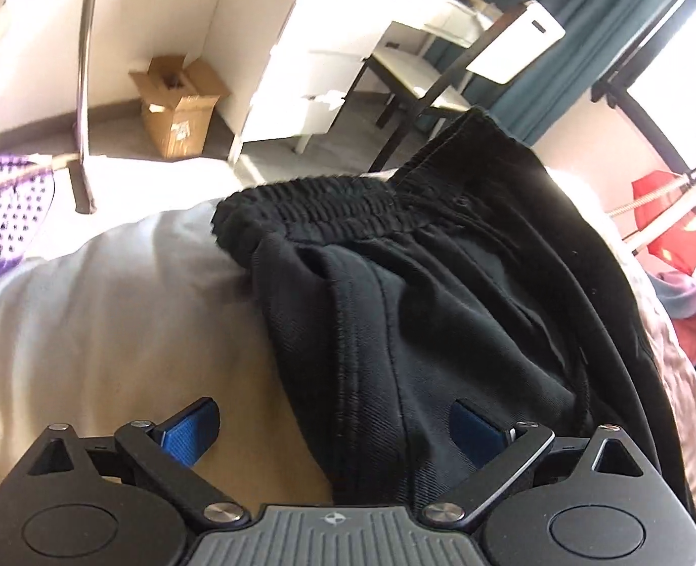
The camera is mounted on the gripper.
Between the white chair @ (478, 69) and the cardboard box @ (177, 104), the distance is 970 millimetres.
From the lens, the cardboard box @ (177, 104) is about 942 millimetres away.
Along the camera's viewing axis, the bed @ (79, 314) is 176 millimetres out.
